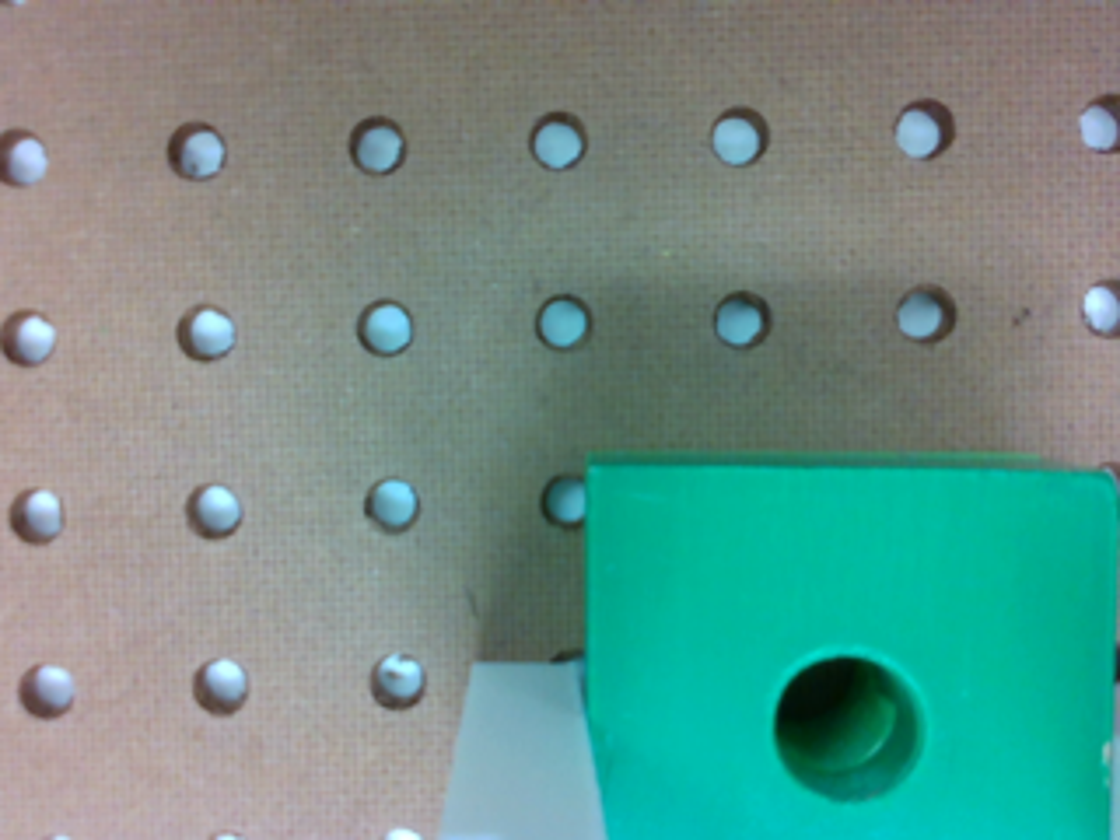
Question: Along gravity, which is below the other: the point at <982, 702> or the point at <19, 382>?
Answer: the point at <19, 382>

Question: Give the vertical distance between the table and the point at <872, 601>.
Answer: approximately 0.032 metres

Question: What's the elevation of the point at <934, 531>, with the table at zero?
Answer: approximately 0.032 metres

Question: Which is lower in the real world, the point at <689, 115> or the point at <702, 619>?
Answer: the point at <689, 115>

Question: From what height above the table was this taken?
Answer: approximately 0.151 metres

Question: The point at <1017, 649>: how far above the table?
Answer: approximately 0.031 metres

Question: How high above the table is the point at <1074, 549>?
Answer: approximately 0.032 metres

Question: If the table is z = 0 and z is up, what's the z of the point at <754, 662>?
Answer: approximately 0.032 metres

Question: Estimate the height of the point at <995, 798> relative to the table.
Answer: approximately 0.030 metres

